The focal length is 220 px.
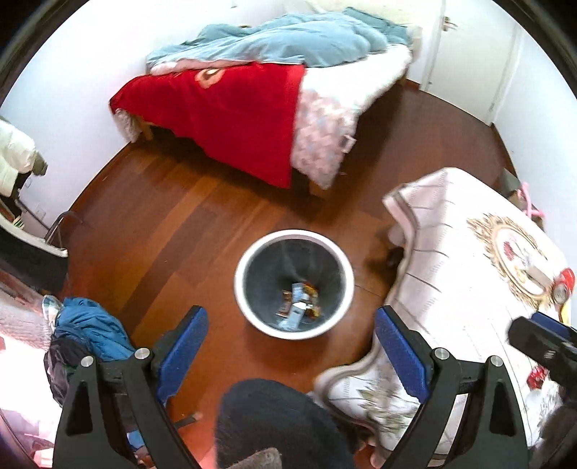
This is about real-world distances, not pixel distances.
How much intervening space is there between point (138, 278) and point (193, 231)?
312 mm

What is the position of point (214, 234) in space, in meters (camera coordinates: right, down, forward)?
(-0.298, -0.040, 0.825)

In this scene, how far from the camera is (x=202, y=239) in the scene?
0.816 metres

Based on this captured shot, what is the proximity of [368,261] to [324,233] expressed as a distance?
19.0cm

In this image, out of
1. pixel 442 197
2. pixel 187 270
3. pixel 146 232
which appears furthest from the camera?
pixel 146 232

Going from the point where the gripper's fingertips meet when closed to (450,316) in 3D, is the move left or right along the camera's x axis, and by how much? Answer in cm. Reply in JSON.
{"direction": "right", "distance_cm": 22.6}

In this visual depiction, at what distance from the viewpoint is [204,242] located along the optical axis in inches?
31.87

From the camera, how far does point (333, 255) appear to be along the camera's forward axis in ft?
1.591

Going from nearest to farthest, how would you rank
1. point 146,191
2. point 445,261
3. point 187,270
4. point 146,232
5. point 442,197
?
point 445,261 → point 442,197 → point 187,270 → point 146,232 → point 146,191

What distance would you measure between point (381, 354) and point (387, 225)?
0.593m

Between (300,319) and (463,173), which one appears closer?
(463,173)

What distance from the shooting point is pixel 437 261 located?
29.8 cm

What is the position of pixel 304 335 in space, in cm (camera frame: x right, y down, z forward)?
(2.5, 17.2, 39.3)

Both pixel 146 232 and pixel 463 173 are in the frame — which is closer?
pixel 463 173

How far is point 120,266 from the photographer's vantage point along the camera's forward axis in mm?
769

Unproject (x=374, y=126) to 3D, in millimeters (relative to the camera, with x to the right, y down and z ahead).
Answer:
(523, -744, 1173)

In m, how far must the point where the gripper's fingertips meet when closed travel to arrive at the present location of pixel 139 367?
0.092

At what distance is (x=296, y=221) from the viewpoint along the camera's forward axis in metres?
0.836

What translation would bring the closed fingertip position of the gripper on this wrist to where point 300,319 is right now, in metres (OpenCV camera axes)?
(0.030, 0.187, 0.497)

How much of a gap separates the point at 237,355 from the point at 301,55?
3.207 ft

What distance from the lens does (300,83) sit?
503 mm

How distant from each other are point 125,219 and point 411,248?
47.62 inches

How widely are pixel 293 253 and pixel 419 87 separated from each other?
8.037 ft

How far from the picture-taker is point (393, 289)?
1.476ft

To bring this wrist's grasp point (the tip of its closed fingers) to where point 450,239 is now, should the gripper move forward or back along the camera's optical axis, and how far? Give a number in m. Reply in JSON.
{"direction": "forward", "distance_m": 0.170}

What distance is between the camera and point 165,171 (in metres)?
1.034

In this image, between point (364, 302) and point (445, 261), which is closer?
point (445, 261)
